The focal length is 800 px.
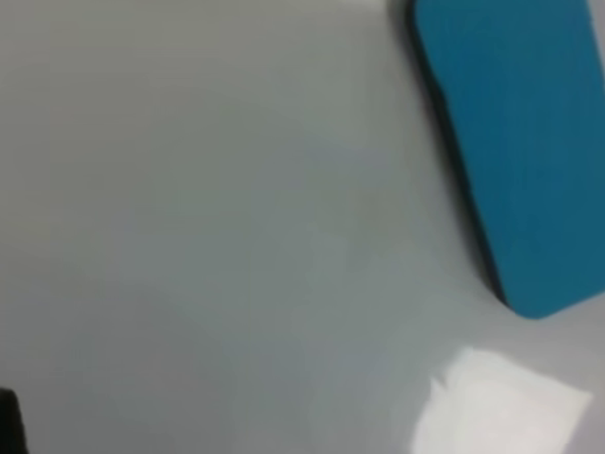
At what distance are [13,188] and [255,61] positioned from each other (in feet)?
0.262

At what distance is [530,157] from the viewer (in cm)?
24.8

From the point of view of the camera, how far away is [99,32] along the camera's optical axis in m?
0.227

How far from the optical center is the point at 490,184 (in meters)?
0.249

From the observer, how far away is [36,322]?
25.0 centimetres

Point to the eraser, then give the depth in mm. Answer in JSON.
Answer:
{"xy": [533, 122], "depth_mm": 245}

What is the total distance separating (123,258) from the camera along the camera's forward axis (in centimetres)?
24.7

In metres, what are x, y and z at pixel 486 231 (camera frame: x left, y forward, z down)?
(-0.058, 0.252, 0.001)

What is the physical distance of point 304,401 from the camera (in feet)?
0.876

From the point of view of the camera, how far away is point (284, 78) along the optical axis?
235 mm

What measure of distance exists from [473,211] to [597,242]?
1.65 inches

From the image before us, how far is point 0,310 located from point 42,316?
1.2cm

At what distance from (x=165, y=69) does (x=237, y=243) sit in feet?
0.185

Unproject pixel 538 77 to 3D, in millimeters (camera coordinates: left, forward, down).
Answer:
(-70, 242, -45)

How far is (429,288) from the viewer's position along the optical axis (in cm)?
25.9
